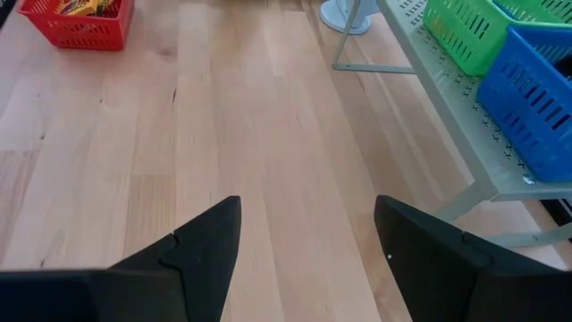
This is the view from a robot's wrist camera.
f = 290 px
To point right at the red basket near x=72, y=31, I need to shift 11.6 in to the left and 3.1 in up.
For a straight-on approach to the green basket near x=467, y=23, shift the end effector 5.9 in to the right and 3.1 in up.
Looking down the gripper's axis, the fingertips are behind the red basket near x=72, y=31 by 12.7 in.
